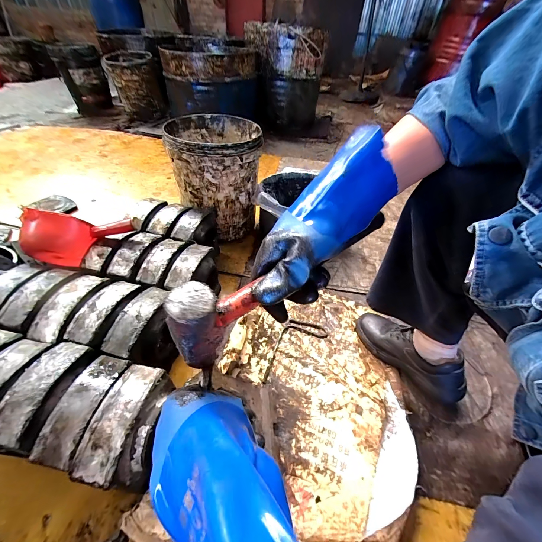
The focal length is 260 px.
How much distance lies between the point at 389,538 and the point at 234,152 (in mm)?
852

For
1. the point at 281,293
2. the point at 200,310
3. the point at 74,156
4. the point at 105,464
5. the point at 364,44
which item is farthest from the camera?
the point at 364,44

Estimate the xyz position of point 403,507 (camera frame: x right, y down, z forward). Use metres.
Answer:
(0.217, 0.388, 0.421)

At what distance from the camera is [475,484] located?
1.551ft

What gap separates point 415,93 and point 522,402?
2000mm

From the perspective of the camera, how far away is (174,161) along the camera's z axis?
0.747 metres

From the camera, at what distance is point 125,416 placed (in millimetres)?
370

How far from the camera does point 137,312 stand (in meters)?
0.499

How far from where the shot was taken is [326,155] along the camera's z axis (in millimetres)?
1342

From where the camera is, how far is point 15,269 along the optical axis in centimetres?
55.8

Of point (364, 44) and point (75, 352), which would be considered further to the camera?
point (364, 44)

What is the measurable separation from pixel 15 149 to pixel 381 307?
1791 mm

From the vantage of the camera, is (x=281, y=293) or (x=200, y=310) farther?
(x=281, y=293)

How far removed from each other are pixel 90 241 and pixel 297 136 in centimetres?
123.2

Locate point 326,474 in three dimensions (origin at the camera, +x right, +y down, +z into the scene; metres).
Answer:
(0.101, 0.372, 0.469)

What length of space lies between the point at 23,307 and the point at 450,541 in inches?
33.68

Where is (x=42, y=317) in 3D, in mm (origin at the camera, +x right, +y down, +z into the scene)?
(-434, 88, 489)

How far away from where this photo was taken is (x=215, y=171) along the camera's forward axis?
73.0 centimetres

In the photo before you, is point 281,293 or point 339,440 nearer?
point 281,293

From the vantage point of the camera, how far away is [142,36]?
1.419m

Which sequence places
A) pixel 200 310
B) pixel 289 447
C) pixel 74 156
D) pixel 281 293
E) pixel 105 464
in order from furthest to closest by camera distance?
pixel 74 156 > pixel 289 447 > pixel 105 464 > pixel 281 293 > pixel 200 310

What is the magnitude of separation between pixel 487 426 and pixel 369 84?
7.413 ft

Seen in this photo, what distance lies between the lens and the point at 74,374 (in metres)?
0.423
